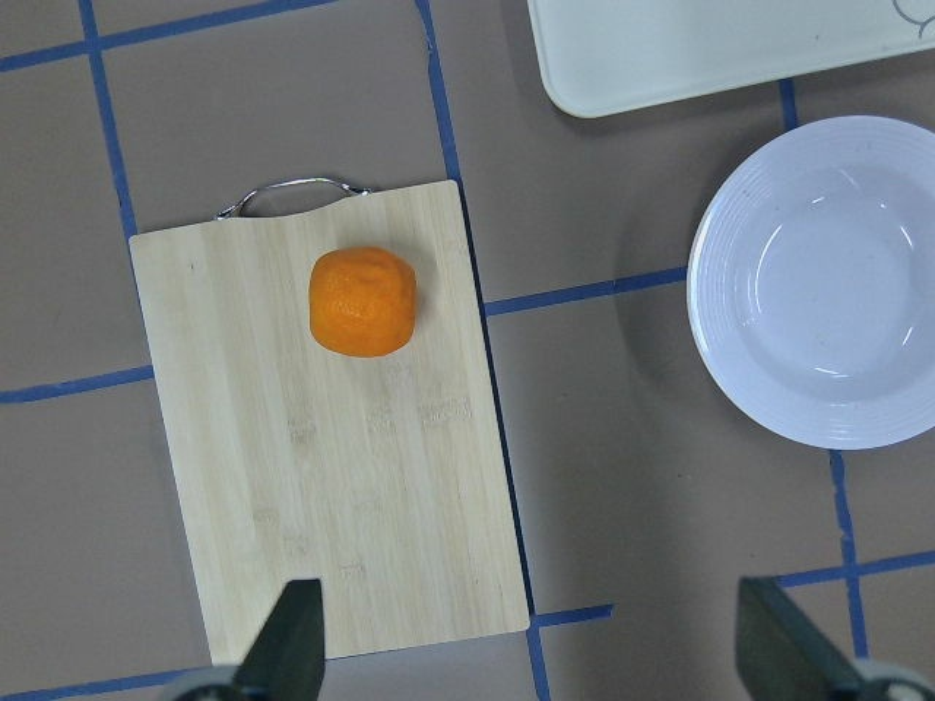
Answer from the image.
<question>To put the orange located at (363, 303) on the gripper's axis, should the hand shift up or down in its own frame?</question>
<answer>Up</answer>
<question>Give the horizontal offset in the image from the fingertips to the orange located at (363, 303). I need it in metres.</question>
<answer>Left: 0.081 m</answer>
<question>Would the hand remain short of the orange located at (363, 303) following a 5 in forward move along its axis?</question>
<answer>Yes</answer>
